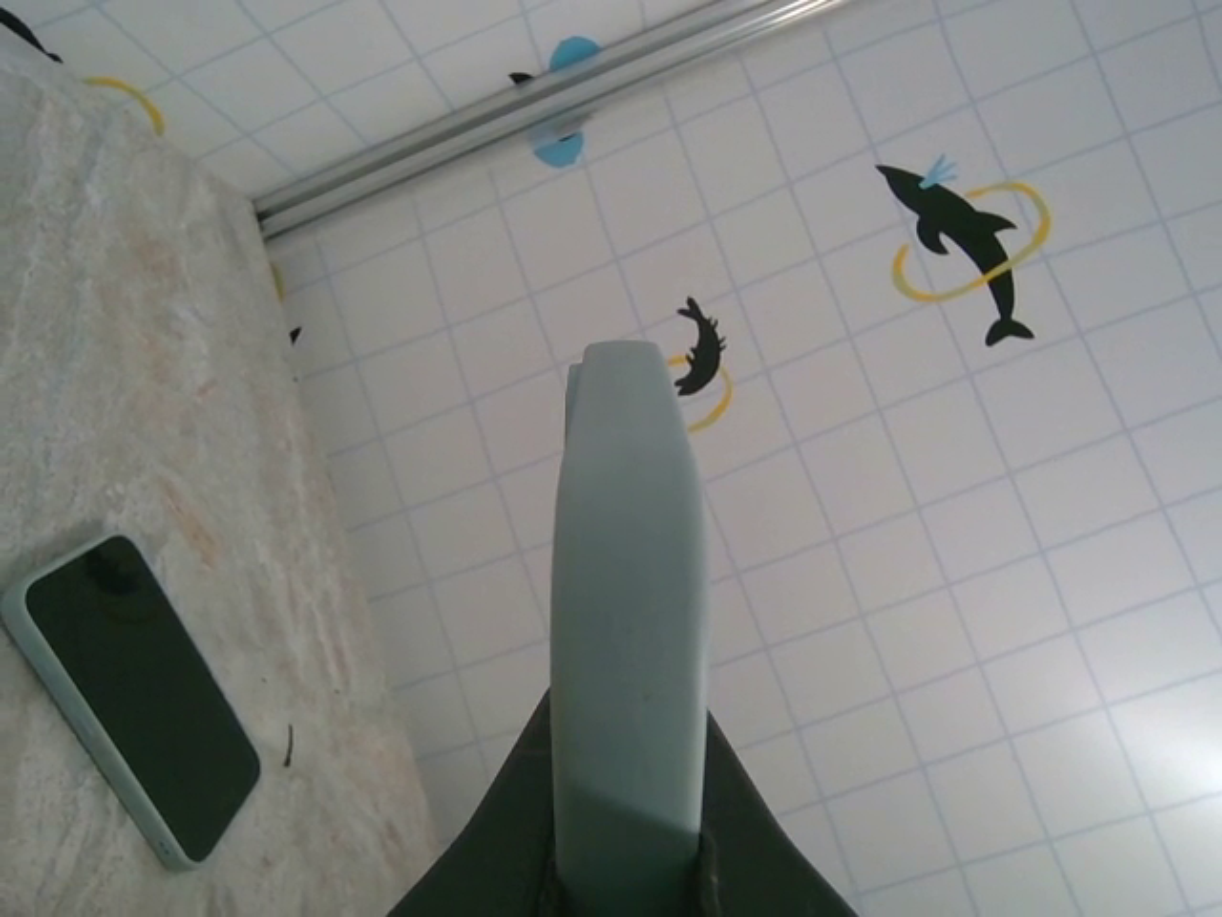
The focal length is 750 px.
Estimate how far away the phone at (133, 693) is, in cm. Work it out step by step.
Actual span: about 14.6 cm
Edge pixels: (57, 561), (218, 838)
Span in the image = sqrt((218 - 57)^2 + (838 - 561)^2) = 320 px
Distance from the camera = focal length * actual span / span in the image = 750 * 14.6 / 320 = 34.2 cm
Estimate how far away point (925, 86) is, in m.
0.635
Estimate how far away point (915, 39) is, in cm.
63.9
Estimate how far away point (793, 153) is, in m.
0.646
